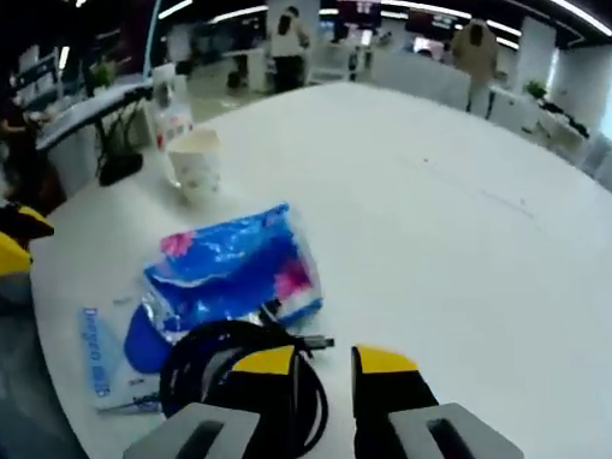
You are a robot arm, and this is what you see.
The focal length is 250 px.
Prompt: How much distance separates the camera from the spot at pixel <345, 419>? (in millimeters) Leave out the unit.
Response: 133

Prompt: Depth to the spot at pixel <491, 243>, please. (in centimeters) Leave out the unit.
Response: 24.9

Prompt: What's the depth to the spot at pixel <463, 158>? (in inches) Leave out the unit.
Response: 16.5

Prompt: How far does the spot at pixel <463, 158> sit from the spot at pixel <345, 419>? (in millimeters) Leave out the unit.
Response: 485

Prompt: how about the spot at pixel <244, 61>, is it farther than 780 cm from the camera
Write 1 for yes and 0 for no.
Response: 0

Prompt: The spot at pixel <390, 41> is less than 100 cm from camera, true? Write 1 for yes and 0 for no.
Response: 0

